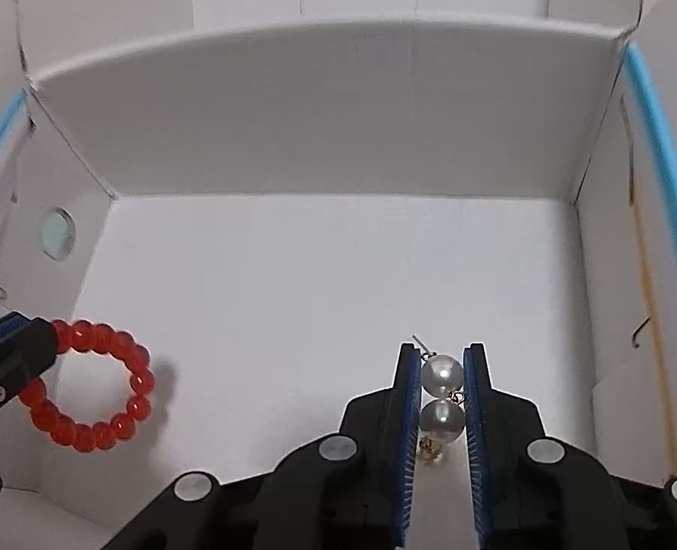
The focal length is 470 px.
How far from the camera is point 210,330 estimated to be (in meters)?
0.259

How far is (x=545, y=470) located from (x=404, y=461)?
2.4 centimetres

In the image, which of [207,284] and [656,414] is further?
[207,284]

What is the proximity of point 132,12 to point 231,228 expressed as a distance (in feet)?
0.696

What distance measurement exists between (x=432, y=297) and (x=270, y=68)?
0.141 m

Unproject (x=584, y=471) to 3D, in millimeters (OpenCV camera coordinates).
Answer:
(38, 34, 64)

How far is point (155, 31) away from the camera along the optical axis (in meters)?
0.351

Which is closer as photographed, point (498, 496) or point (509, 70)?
point (498, 496)

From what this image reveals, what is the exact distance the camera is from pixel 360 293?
0.250 meters

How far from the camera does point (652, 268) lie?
5.17 inches

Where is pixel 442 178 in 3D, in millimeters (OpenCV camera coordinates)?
(57, -54, 252)

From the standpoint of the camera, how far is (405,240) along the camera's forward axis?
258 millimetres

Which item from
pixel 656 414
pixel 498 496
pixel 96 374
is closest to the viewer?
pixel 498 496

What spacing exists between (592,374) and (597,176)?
9.9 cm

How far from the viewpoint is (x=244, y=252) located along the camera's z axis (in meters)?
0.278

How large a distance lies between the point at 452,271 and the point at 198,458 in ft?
0.559

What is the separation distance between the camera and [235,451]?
0.225m

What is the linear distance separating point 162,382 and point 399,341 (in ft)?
0.453

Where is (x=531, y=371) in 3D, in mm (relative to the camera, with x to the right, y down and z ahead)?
(92, 48, 210)

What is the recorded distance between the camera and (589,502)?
57mm

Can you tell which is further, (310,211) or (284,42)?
(310,211)

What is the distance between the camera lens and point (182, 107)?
236 millimetres

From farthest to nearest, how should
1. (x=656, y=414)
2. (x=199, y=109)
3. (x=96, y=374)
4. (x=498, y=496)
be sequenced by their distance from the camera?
(x=96, y=374), (x=199, y=109), (x=656, y=414), (x=498, y=496)
